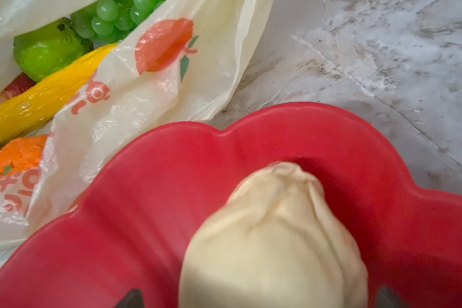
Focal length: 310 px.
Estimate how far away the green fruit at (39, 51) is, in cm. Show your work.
True size ≈ 6.2 cm
Opposite edges: (18, 64), (74, 32)
Apparent size = √((74 − 18)² + (64 − 32)²) = 64 px
Depth = focal length × true size ÷ apparent size = 310 × 6.2 ÷ 64 = 30.0 cm
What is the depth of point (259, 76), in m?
0.237
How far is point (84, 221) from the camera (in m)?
0.165
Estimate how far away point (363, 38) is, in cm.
21.9
